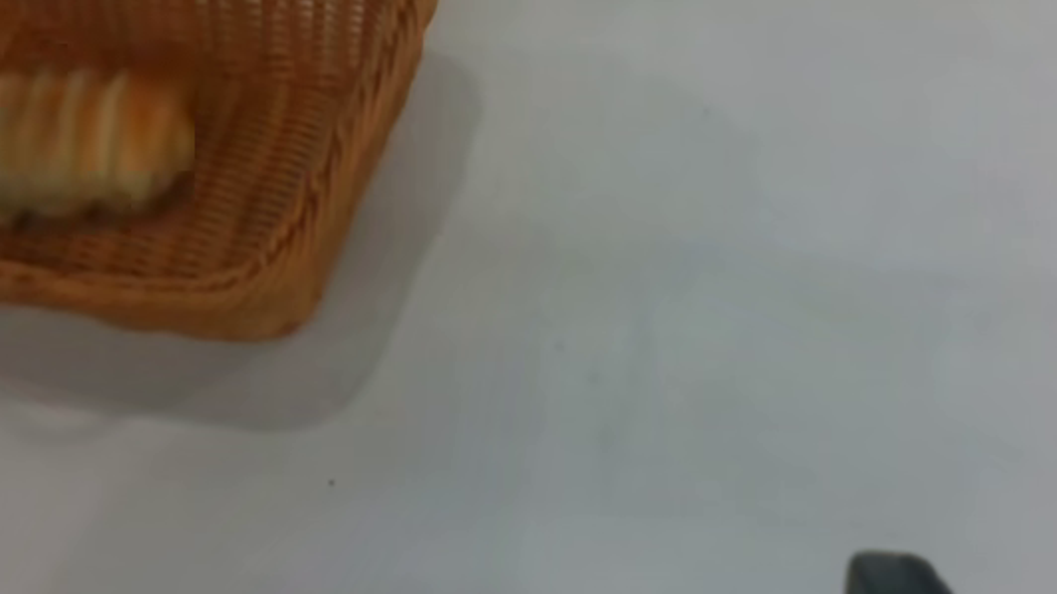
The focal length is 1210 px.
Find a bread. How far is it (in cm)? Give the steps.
Pixel: (48, 142)
Endpoints: (65, 74), (68, 215)
Size in the image = √((68 - 65)² + (215 - 74)²) = 141 px
Actual size ≈ 5.5 cm
Depth = focal length · actual size / size in the image = 1210 · 5.5 / 141 = 47.2 cm
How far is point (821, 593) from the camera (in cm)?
42.6
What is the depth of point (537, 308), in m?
0.491
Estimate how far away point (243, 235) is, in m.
0.497
